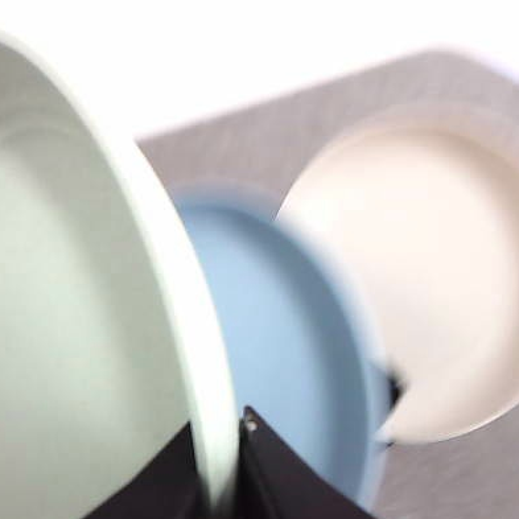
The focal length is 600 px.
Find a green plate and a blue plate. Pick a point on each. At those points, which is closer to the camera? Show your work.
Green plate: pixel (20, 332), depth ~ 18.9 cm
Blue plate: pixel (283, 320), depth ~ 29.0 cm
Comparison: 18.9 < 29.0
Closer: green plate
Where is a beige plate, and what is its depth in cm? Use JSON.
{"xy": [441, 280], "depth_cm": 38.5}
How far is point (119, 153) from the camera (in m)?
0.107
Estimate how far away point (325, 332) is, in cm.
26.8
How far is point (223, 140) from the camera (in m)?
0.636
